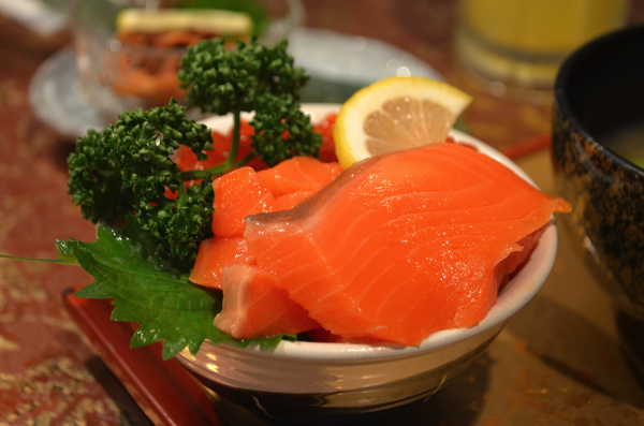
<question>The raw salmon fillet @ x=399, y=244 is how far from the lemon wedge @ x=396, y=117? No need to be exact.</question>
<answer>approx. 6 cm</answer>
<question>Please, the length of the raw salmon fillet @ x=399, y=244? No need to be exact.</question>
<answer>approx. 9 cm</answer>
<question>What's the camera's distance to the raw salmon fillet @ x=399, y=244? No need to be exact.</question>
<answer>approx. 23 cm</answer>
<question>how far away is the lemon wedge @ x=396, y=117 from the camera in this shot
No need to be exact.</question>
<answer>approx. 28 cm</answer>
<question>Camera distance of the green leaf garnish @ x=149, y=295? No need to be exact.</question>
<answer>approx. 23 cm</answer>
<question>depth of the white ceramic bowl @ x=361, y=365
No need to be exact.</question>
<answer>approx. 22 cm</answer>
